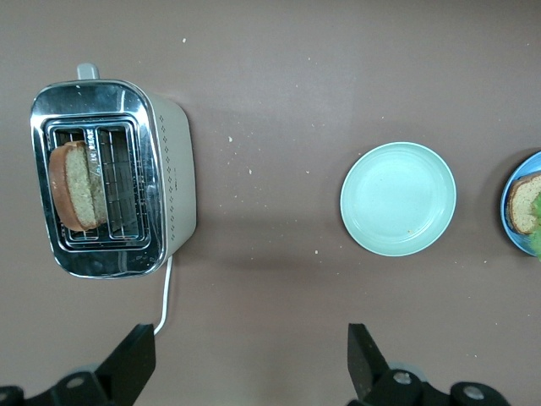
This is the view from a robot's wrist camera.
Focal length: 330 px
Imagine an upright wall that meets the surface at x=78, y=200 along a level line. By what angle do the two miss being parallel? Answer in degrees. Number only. 2
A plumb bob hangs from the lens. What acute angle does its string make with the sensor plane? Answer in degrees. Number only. 81
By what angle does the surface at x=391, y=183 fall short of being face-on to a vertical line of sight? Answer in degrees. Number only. 1
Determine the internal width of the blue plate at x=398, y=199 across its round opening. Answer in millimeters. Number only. 183
